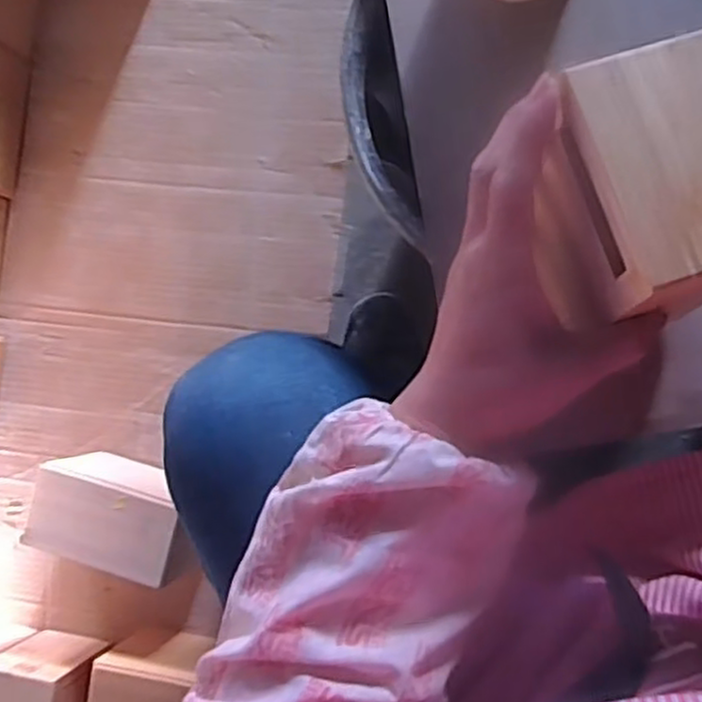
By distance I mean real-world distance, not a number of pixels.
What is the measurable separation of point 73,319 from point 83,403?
3.68 inches

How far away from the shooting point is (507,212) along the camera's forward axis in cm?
31.6

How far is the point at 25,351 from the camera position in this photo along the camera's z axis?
845mm

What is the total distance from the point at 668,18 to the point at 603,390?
0.777ft

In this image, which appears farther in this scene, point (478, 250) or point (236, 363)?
point (236, 363)

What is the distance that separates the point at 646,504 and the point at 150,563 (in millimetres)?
434

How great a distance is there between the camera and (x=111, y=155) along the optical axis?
822mm

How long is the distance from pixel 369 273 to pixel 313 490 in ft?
1.856

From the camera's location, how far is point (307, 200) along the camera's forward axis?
0.771 m

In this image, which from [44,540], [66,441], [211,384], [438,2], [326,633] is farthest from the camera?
[66,441]

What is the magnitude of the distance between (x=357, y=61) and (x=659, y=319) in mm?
282

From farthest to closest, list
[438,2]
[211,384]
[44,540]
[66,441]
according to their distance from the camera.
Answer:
[66,441], [44,540], [438,2], [211,384]

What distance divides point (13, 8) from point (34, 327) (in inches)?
13.00

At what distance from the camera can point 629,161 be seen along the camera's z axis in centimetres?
29.2

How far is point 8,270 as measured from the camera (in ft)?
2.777

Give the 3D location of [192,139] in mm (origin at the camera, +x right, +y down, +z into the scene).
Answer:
(-163, -222, 802)

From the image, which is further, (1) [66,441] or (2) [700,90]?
(1) [66,441]

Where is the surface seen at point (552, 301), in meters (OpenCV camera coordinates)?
(0.111, -0.026, 0.389)

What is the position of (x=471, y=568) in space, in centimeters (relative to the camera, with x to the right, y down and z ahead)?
(6.1, 10.9, 35.8)

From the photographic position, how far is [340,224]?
757 millimetres

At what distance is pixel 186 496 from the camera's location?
43.9 cm

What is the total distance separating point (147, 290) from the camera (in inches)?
31.84
